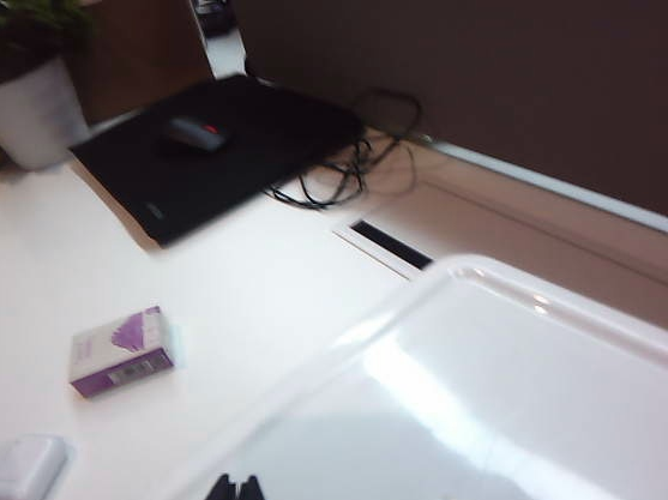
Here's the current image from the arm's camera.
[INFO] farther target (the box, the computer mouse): computer mouse
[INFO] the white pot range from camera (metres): 0.784
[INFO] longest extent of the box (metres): 0.078
